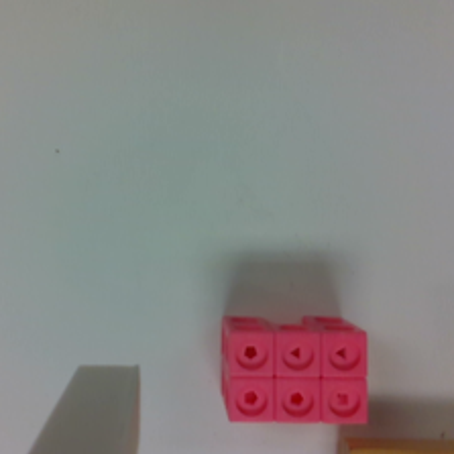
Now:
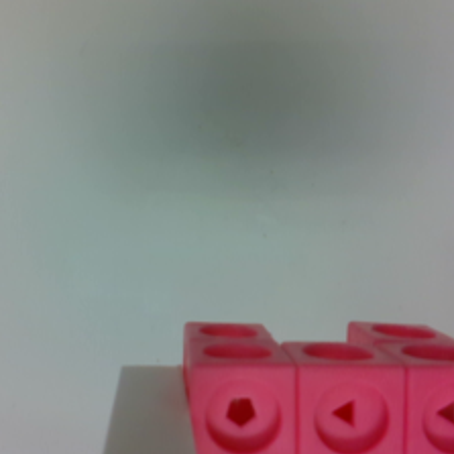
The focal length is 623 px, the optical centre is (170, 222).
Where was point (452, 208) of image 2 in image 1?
[435, 263]
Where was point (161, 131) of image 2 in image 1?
[210, 205]
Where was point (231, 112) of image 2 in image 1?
[263, 191]
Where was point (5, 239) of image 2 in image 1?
[90, 288]
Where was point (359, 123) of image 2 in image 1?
[361, 198]
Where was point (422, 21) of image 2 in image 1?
[409, 121]
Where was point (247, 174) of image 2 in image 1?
[275, 237]
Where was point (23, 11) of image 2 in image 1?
[105, 117]
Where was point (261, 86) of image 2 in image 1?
[286, 171]
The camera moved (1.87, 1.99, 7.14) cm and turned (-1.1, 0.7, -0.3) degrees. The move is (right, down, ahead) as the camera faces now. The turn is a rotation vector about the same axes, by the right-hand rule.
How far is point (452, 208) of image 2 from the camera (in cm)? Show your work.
Same point in image 1: (435, 263)
Lens distortion: small
Without the rotation = (435, 263) rotated by (1.1, -0.7, 0.3) degrees = (426, 252)
Disparity in y = 252 − 208 = 44 px
Pixels from centre = 252 − 222 = 30 px
Depth = (focal length × move down − pixels from centre × move ahead) ÷ disparity = (623 × 1.99 − 30 × 7.14) ÷ 44 = (1239.77 − 214.2) ÷ 44 = 1025.57 ÷ 44 = 23.3 cm
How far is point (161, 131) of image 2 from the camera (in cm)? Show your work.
Same point in image 1: (210, 205)
Lens distortion: small
Without the rotation = (210, 205) rotated by (1.1, -0.7, 0.3) degrees = (203, 193)
Disparity in y = 193 − 131 = 62 px
Pixels from centre = 193 − 222 = -29 px
Depth = (focal length × move down − pixels from centre × move ahead) ÷ disparity = (623 × 1.99 − (-29) × 7.14) ÷ 62 = (1239.77 − (-207.06)) ÷ 62 = 1446.83 ÷ 62 = 23.3 cm
